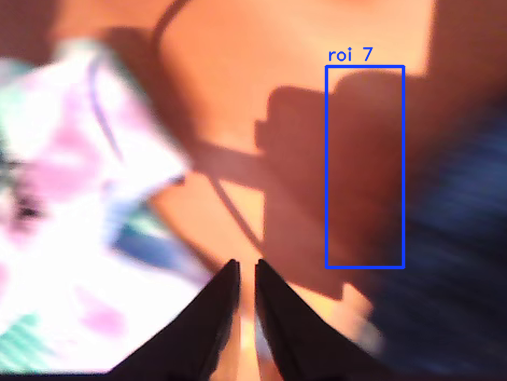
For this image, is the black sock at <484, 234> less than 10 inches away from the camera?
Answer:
yes
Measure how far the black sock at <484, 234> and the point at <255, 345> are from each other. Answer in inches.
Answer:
It's about 4 inches.
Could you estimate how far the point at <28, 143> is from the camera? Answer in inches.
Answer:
Close to 6 inches.
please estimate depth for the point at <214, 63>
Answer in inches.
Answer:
About 6 inches from the camera.
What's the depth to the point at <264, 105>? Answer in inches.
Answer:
6 inches or so.
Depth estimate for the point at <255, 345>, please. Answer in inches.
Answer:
Roughly 7 inches from the viewpoint.
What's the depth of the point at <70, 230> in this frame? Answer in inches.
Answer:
About 7 inches.
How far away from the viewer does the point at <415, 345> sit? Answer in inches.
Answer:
6 inches from the camera.
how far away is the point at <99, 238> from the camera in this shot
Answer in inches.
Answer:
Roughly 7 inches.
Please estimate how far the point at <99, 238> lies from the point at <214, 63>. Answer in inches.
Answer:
My estimate is 3 inches.
